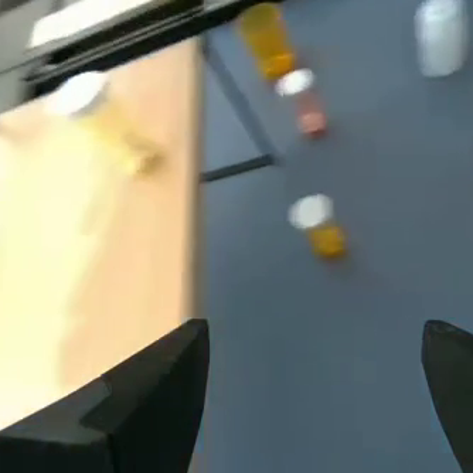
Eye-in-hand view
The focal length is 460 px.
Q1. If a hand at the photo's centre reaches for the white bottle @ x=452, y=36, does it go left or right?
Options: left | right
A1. right

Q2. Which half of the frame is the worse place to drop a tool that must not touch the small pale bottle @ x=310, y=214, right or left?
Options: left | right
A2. right

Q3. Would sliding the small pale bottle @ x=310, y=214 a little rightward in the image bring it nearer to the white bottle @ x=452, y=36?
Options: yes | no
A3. yes

